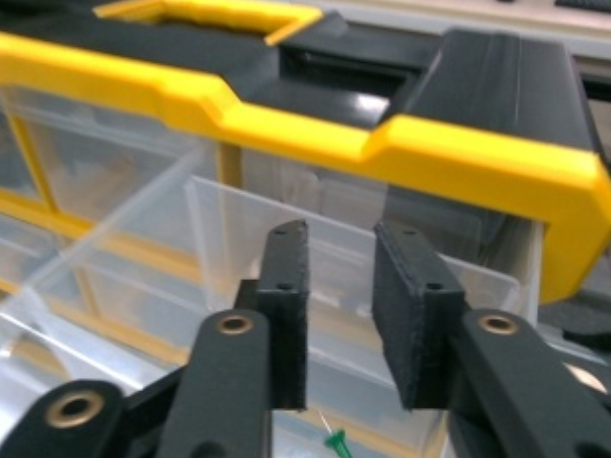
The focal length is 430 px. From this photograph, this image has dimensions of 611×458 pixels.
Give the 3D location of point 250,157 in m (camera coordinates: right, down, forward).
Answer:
(-0.022, -0.029, 0.176)

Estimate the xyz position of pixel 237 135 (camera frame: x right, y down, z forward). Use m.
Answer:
(-0.024, -0.033, 0.154)

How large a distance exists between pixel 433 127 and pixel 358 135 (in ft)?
0.082

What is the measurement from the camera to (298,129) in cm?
15.1

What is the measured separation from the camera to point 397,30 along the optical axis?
1.183 meters

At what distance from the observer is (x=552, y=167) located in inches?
4.80

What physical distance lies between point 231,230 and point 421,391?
9.8cm

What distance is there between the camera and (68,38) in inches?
7.65

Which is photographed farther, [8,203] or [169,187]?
[8,203]

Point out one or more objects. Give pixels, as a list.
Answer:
- drawer (342, 306)

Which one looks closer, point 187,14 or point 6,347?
point 187,14

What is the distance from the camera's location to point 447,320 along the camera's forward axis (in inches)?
3.00

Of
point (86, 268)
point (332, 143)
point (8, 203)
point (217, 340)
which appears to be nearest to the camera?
point (217, 340)

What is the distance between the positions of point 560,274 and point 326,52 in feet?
0.434

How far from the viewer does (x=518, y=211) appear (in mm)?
129

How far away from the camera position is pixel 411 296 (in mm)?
77

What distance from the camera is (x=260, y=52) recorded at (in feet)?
0.616

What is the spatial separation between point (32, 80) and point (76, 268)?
115 mm
